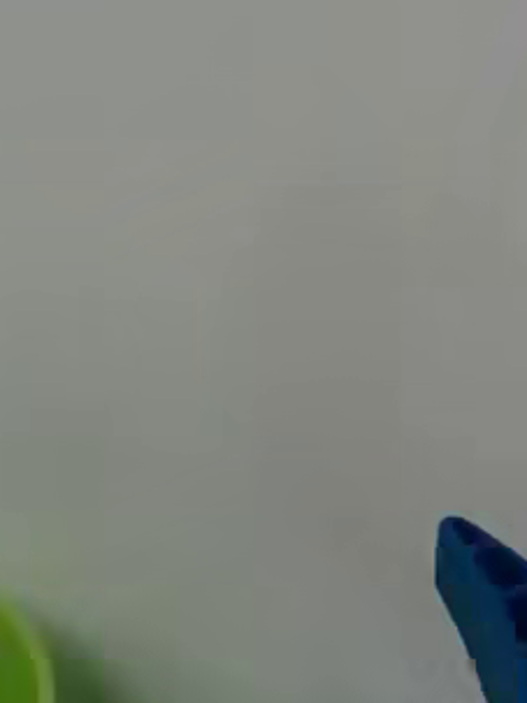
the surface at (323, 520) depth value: 24.5 centimetres.
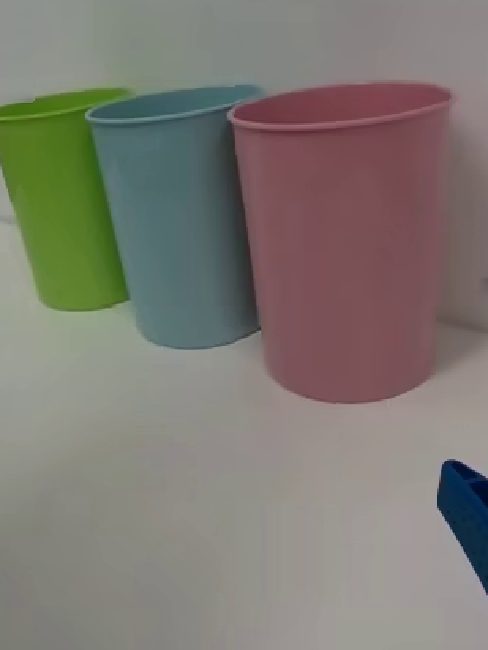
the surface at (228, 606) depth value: 34.9 centimetres.
